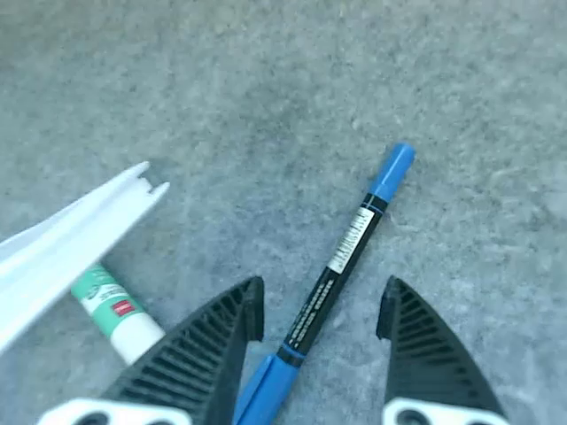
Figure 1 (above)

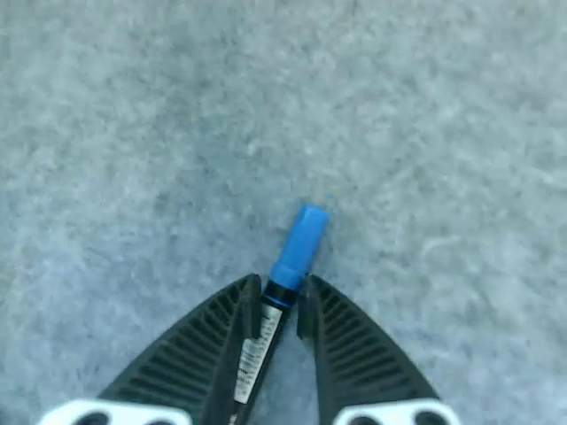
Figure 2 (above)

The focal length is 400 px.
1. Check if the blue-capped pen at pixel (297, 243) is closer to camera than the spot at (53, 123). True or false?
True.
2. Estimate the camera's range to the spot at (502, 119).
128 mm.
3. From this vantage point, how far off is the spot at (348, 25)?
144 mm.
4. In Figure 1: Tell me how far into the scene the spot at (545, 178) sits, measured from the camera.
154 mm.
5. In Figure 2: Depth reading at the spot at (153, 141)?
154 mm.
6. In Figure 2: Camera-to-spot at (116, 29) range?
166 mm.
